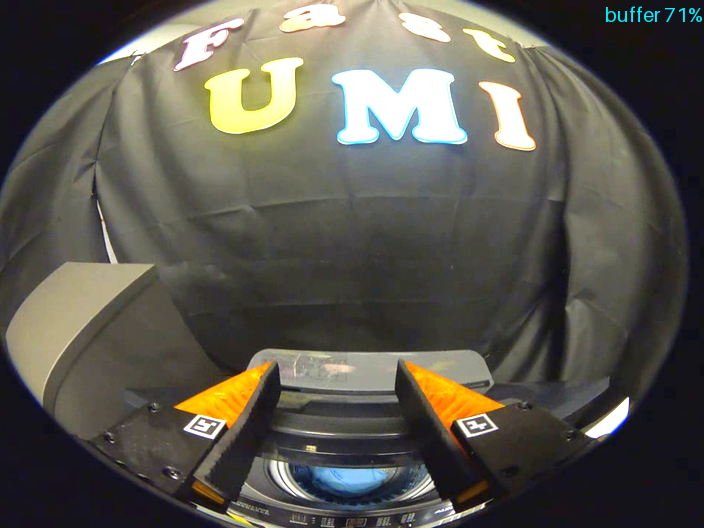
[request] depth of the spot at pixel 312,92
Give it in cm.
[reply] The camera is separated from the spot at pixel 312,92 by 39.7 cm.
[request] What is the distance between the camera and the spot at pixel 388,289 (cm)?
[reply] The camera sees the spot at pixel 388,289 at a depth of 60.8 cm.
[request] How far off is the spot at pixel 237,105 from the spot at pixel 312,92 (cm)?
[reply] The Euclidean distance from the spot at pixel 312,92 to the spot at pixel 237,105 measures 19.5 cm.
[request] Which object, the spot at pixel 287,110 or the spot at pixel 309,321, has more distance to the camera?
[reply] Checking the spot at pixel 287,110 against the spot at pixel 309,321, the farther from the camera turns out to be the spot at pixel 309,321.
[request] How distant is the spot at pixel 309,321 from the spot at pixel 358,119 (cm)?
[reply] In the real scene, the spot at pixel 358,119 and the spot at pixel 309,321 are separated by 62.8 cm, point to point.
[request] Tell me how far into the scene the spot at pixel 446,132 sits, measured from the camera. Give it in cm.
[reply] The estimated depth of the spot at pixel 446,132 from the camera is 41.5 cm.
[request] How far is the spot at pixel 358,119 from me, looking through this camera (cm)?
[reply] As far as I can tell, the spot at pixel 358,119 is 42.8 cm from the camera.
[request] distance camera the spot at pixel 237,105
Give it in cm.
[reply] The z-distance from the camera to the spot at pixel 237,105 is 40.5 cm.
